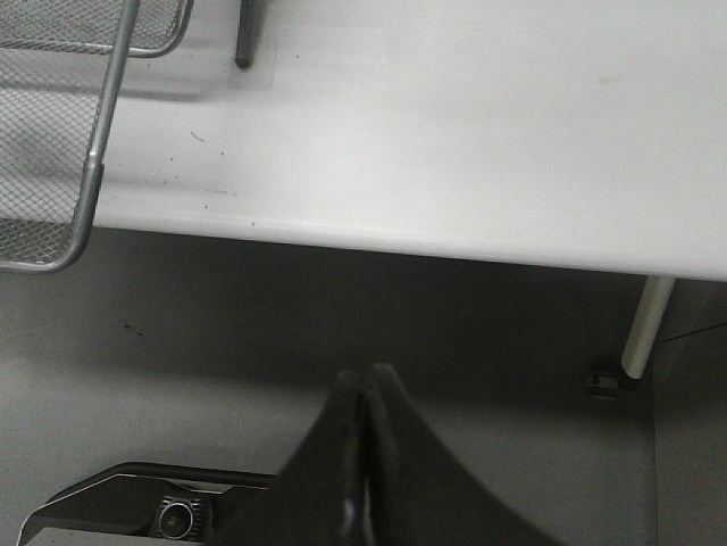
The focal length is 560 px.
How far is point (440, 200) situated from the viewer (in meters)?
0.35

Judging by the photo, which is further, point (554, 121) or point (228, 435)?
point (228, 435)

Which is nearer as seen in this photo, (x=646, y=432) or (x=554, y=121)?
(x=554, y=121)

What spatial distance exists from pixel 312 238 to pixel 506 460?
80.8 cm

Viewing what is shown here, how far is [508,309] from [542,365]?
11.9 centimetres

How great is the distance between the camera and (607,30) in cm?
38.3

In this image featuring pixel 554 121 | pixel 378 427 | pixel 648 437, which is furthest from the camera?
pixel 648 437

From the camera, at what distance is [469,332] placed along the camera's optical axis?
1071 mm

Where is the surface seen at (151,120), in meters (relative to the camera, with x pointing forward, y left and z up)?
(0.372, 0.138, 0.092)

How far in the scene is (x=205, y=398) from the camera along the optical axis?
1058mm

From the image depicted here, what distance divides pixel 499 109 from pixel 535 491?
0.83 m

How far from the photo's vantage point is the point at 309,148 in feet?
1.19

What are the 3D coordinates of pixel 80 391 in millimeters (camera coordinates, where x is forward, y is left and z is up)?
(1066, 529, -249)

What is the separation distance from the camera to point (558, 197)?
0.35 meters

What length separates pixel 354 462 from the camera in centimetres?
7.8

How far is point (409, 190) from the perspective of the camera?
35.4 cm

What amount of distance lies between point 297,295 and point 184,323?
225 millimetres

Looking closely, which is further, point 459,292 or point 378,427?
point 459,292

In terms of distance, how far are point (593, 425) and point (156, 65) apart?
95.2 cm

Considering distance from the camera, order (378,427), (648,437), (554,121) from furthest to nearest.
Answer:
(648,437), (554,121), (378,427)

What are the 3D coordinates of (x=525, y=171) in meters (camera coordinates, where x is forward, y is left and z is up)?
(0.356, -0.105, 0.056)

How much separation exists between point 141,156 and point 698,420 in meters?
0.83

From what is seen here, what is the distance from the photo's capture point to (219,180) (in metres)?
0.36
